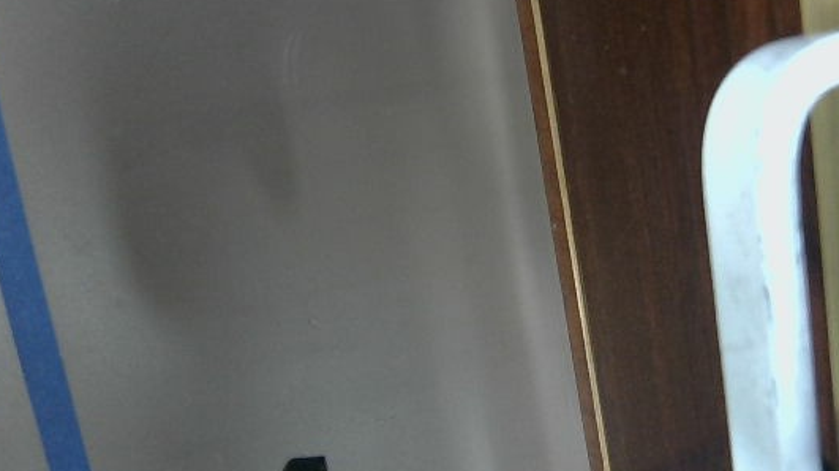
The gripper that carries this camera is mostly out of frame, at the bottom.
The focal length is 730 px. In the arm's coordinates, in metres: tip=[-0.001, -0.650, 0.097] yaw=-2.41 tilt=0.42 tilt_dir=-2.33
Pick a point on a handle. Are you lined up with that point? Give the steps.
Handle: pixel (763, 299)
Going straight down, the gripper lands at: (410, 356)
Error right in the picture ≈ 0.012 m
Error up in the picture ≈ 0.046 m
Picture right, in the arm's axes = (cos(yaw), sin(yaw)) = (cos(-2.41), sin(-2.41)) = (-0.744, -0.668)
Picture up, in the arm's axes = (-sin(yaw), cos(yaw)) = (0.668, -0.744)
Move = error right × picture right + error up × picture up = 0.012 × (-0.744, -0.668) + 0.046 × (0.668, -0.744) = (0.022, -0.042) m
Target = tip + move = (-0.001, -0.650) + (0.022, -0.042) = (0.021, -0.692) m
Distance to move = √(0.022² + (-0.042)²) = 0.047 m
Lined up (within 0.02 m)? 0.047 ≥ 0.02, so no
